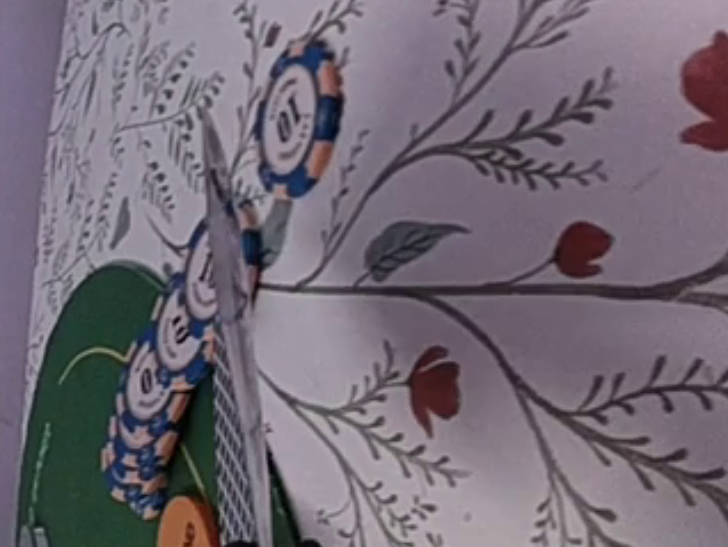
farther from camera (the point at <568, 213> vs the point at <154, 250>): The point at <154, 250>.
the point at <639, 257> camera depth: 0.11 m.
proximity winner the point at <662, 268> vs the point at <486, 378>: The point at <662, 268>.
3D distance between the point at <690, 520> and the point at <639, 257>: 0.04 m.
true distance the point at <486, 378> to the point at <568, 213>: 0.03 m.
Distance (the point at <154, 250>, the point at <138, 172>): 0.04 m.
